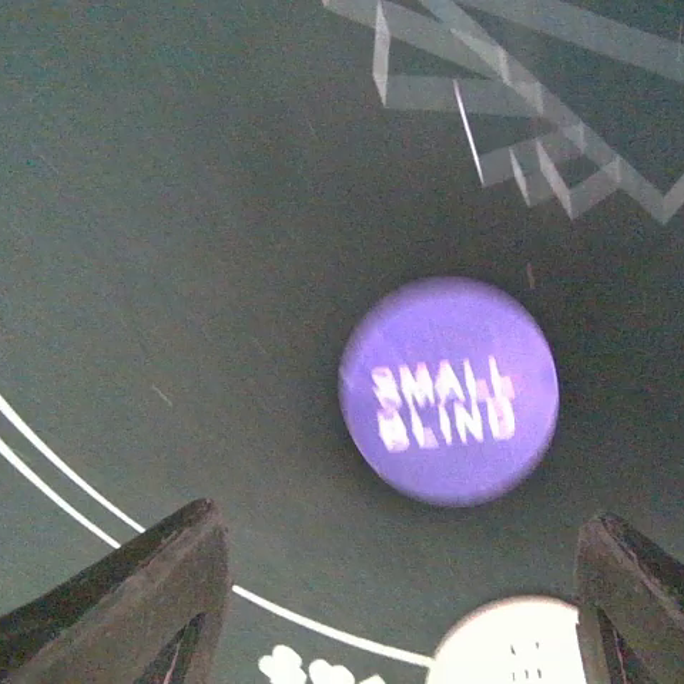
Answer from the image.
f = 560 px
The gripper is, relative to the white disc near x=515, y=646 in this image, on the left.
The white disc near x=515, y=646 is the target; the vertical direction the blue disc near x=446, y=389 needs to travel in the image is down.
